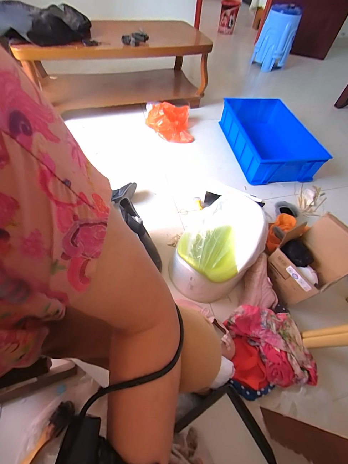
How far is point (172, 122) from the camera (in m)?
1.317
